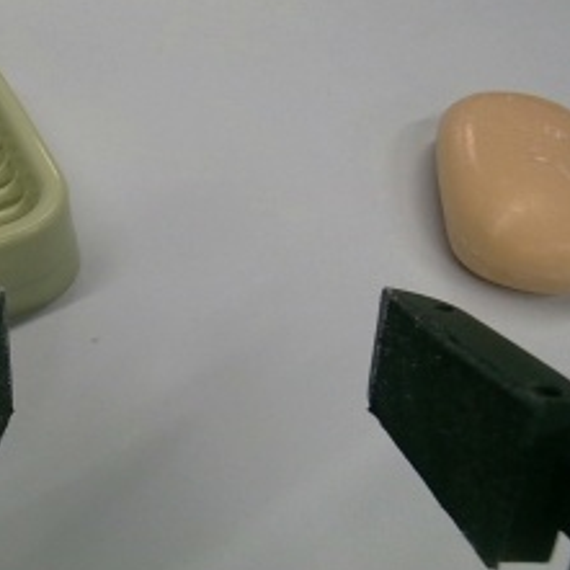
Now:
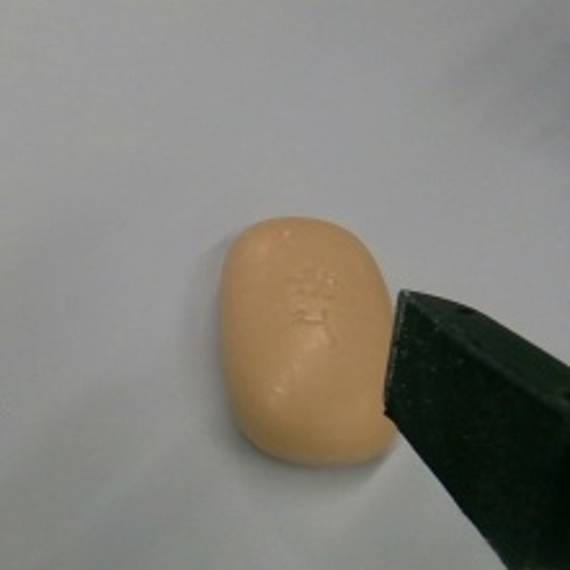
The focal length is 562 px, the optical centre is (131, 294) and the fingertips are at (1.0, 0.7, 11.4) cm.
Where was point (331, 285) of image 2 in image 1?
[557, 138]
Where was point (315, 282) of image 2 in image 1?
[542, 134]
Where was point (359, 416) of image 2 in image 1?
out of view
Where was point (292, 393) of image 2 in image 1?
[516, 226]
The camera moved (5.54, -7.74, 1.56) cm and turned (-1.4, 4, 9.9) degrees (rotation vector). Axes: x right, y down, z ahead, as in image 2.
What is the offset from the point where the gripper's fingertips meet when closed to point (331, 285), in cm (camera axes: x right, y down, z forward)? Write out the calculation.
Match in image 1: (557, 138)
Lens distortion: small
With the camera's turn undone = (557, 138) rotated by (1.4, -4, -9.9) degrees = (469, 66)
Disparity in y = 66 − 285 = -219 px
Pixels from centre = 66 − 294 = -228 px
Depth = (focal length × move down − pixels from centre × move ahead) / disparity = (562 × (-7.74) − (-228) × 1.56) / (-219) = (-4349.88 − (-355.68)) / (-219) = -3994.2 / (-219) = 18.2 cm
Right of the camera = (x − centre x) × depth / focal length = (331 − 131) × 18.2 / 562 = 6.5 cm
Down from the camera = (y − centre y) × depth / focal length = (285 − 294) × 18.2 / 562 = -0.3 cm
Offset = (right, down, depth) − fingertips = (6.5, -0.3, 18.2) − (1.0, 0.7, 11.4) = (5.5, -1.0, 6.8) cm
Between the fingers? no
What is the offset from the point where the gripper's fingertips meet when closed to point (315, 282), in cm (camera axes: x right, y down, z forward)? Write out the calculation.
Match in image 1: (542, 134)
Lens distortion: small
With the camera's turn undone = (542, 134) rotated by (1.4, -4, -9.9) degrees = (455, 64)
Disparity in y = 64 − 282 = -218 px
Pixels from centre = 64 − 294 = -230 px
Depth = (focal length × move down − pixels from centre × move ahead) / disparity = (562 × (-7.74) − (-230) × 1.56) / (-218) = (-4349.88 − (-358.8)) / (-218) = -3991.08 / (-218) = 18.3 cm
Right of the camera = (x − centre x) × depth / focal length = (315 − 131) × 18.3 / 562 = 6.0 cm
Down from the camera = (y − centre y) × depth / focal length = (282 − 294) × 18.3 / 562 = -0.4 cm
Offset = (right, down, depth) − fingertips = (6.0, -0.4, 18.3) − (1.0, 0.7, 11.4) = (5.0, -1.1, 6.9) cm
Between the fingers? no
